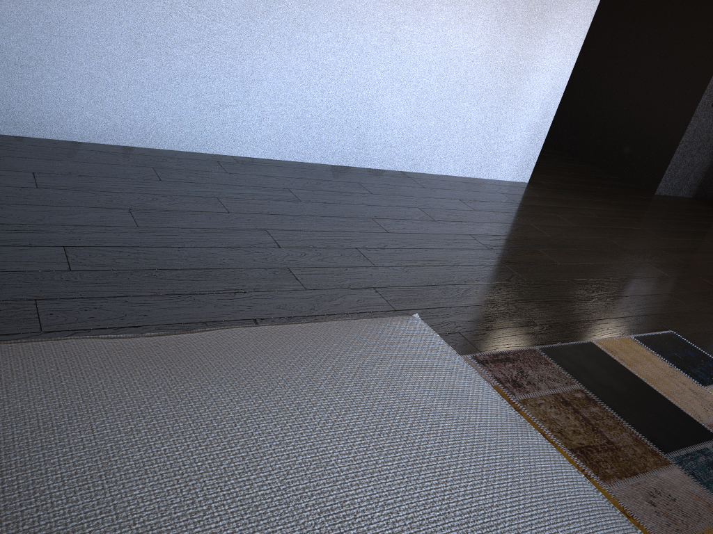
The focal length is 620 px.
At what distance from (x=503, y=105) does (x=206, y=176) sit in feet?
6.50

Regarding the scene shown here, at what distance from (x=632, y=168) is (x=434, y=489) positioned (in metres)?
5.12

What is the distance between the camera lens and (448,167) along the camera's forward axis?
3821 mm

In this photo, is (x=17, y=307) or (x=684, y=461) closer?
(x=17, y=307)

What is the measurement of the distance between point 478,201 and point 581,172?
6.66 feet

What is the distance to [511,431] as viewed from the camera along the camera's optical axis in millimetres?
976

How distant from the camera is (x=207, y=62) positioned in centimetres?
280

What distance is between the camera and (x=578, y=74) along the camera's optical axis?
5.66m

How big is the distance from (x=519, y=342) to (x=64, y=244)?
1.48 metres

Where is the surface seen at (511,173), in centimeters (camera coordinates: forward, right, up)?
(412, 103, 65)

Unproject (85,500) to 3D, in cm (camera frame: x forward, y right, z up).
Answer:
(62, -27, -23)

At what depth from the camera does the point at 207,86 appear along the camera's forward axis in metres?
2.85

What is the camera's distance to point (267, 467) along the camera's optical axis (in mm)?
717

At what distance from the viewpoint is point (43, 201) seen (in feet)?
6.87

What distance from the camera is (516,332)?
2.14 metres

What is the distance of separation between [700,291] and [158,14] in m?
2.84

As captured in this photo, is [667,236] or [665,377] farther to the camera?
[667,236]

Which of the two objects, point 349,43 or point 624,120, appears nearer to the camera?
point 349,43

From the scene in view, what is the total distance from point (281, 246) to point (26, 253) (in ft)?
2.74

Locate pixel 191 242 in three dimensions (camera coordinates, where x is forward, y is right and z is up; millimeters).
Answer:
(2106, -564, 98)

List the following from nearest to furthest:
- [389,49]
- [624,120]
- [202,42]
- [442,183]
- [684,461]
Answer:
[684,461] → [202,42] → [389,49] → [442,183] → [624,120]

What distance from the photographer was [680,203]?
4995 millimetres

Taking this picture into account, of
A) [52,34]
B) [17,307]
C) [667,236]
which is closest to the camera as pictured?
[17,307]
